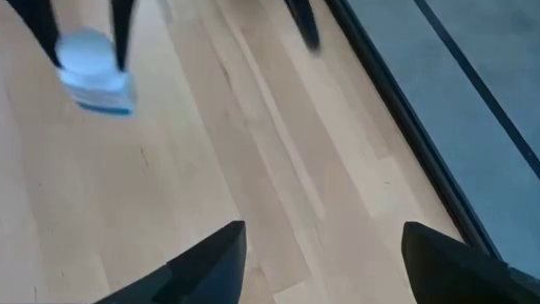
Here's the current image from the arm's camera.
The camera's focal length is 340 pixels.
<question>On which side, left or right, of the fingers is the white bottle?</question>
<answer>Left</answer>
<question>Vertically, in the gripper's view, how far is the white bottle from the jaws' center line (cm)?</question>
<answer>Up by 3.2 cm</answer>
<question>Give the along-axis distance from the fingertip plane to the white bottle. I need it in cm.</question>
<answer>17.4 cm</answer>
